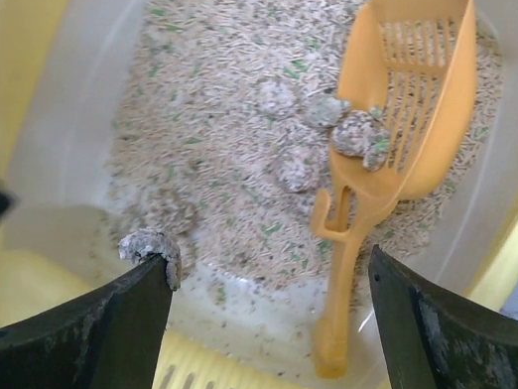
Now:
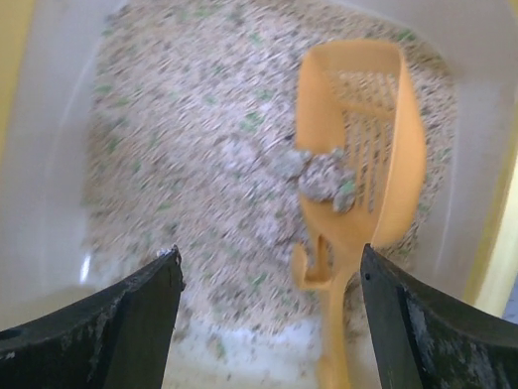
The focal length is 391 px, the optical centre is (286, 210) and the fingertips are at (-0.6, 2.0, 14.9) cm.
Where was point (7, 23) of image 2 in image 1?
out of view
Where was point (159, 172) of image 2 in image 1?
[195, 104]
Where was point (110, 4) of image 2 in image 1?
out of view
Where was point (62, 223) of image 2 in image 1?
[89, 140]
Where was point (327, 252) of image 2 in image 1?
[350, 203]
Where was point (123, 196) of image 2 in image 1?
[154, 124]
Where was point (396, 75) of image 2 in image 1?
[457, 29]
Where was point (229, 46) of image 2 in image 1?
out of view
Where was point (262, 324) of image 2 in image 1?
[267, 277]
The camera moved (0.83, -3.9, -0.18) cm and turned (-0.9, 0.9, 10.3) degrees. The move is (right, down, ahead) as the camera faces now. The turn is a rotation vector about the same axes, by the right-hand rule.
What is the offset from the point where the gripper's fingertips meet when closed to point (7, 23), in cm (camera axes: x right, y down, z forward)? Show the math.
In image 1: out of view, so can't triangulate
Estimated depth ≈ 19.1 cm
Right of the camera ≈ -13.8 cm
Down from the camera ≈ -9.3 cm
From the fingertips = (right, down, depth) − fingertips = (-13.8, -9.3, 19.1) − (-0.6, 2.0, 14.9) = (-13.2, -11.3, 4.2) cm
Is that point where the fingertips would close? no
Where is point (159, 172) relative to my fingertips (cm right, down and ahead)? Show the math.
In image 1: (195, 104)
Lens distortion: small
Without the rotation = (195, 104) rotated by (0.9, -0.9, -10.3) degrees = (170, 116)
Disparity in y = 116 − 172 = -56 px
Pixels from centre = 116 − 210 = -94 px
Depth = (focal length × move down − pixels from centre × move ahead) / disparity = (391 × (-3.9) − (-94) × (-0.18)) / (-56) = (-1524.9 − 16.92) / (-56) = -1541.82 / (-56) = 27.5 cm
Right of the camera = (x − centre x) × depth / focal length = (159 − 286) × 27.5 / 391 = -8.9 cm
Down from the camera = (y − centre y) × depth / focal length = (172 − 210) × 27.5 / 391 = -2.7 cm
From the fingertips = (right, down, depth) − fingertips = (-8.9, -2.7, 27.5) − (-0.6, 2.0, 14.9) = (-8.3, -4.7, 12.6) cm
Is that point where the fingertips would close? no
